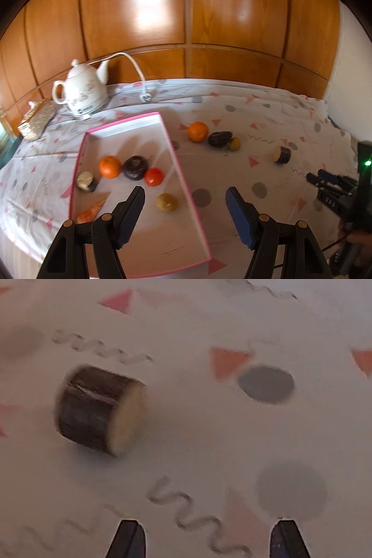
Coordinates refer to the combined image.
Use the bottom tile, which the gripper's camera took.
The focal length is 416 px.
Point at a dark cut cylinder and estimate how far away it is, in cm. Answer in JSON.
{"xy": [100, 420], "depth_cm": 16.2}
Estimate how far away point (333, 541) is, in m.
0.156
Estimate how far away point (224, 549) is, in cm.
15.4
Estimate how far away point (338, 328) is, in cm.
25.3
